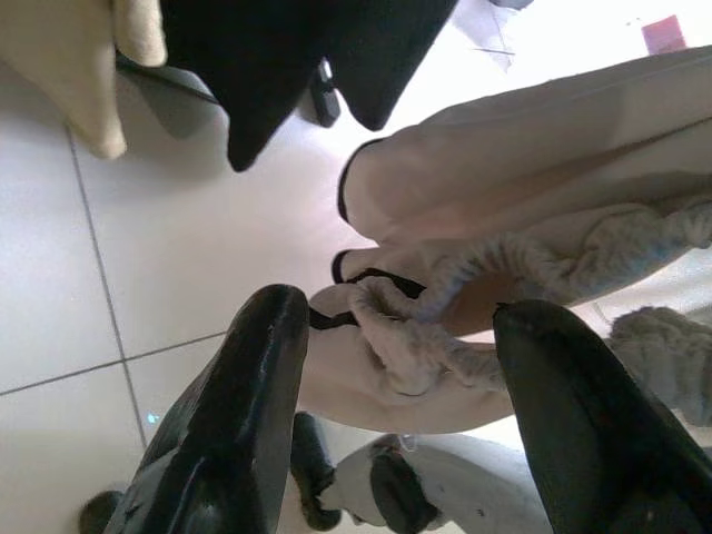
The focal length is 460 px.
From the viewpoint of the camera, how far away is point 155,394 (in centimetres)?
67.7

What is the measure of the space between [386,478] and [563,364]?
41.0cm

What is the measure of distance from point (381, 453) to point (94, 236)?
0.535 metres

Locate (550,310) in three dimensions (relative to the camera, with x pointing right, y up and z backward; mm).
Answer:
(37, -8, -89)

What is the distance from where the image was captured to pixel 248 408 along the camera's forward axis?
63 mm

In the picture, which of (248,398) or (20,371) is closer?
(248,398)

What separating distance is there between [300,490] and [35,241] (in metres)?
0.540

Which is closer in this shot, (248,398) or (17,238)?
(248,398)

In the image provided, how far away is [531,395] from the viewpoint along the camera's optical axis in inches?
3.43

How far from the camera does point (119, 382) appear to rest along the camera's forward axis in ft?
2.180

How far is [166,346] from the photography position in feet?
2.282

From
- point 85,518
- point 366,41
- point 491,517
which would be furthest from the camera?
point 85,518

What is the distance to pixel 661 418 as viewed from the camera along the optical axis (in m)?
0.063

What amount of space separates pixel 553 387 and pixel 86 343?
0.726 metres

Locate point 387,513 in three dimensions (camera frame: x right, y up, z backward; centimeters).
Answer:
(2.6, -23.7, -43.3)

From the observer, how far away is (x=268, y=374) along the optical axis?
6.9cm

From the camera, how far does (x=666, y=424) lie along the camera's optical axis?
2.48 inches
